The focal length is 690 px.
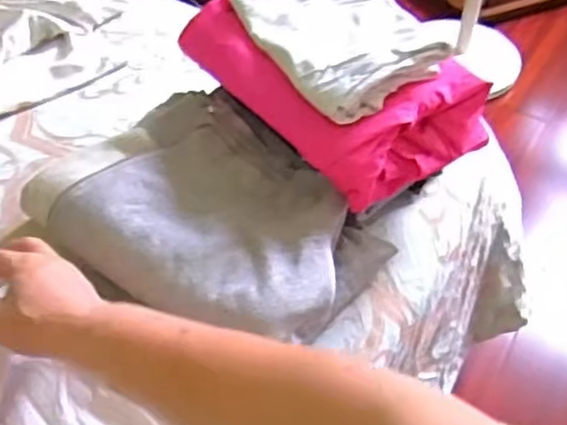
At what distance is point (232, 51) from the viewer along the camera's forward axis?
0.673 metres

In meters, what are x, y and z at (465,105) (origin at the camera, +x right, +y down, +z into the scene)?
(0.169, -0.099, 0.642)

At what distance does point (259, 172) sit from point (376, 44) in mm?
165

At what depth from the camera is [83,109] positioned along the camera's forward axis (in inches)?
32.17

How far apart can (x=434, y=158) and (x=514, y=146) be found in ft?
4.088

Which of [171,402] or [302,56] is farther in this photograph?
[302,56]

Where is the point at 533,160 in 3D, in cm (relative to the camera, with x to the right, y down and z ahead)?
(62.8, -13.1, 174.2)

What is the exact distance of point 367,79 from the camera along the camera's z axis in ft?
1.959

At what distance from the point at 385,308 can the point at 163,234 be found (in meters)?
0.219

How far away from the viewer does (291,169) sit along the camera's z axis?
687 mm

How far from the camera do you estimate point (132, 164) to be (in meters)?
0.661

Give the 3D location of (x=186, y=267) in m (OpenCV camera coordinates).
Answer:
(-0.081, 0.046, 0.575)

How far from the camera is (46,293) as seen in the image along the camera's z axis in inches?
18.57

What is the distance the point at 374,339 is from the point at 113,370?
0.274 m

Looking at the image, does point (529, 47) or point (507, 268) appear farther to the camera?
point (529, 47)

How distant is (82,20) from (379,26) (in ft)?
1.449

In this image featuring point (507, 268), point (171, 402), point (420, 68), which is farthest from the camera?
point (507, 268)

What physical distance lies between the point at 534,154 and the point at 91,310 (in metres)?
1.528

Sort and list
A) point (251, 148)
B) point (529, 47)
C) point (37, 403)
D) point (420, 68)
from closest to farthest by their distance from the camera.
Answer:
point (37, 403), point (420, 68), point (251, 148), point (529, 47)

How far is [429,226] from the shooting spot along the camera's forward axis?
720 millimetres

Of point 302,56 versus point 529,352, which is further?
point 529,352

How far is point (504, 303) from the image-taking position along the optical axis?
3.104 ft

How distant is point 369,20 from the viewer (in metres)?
0.681
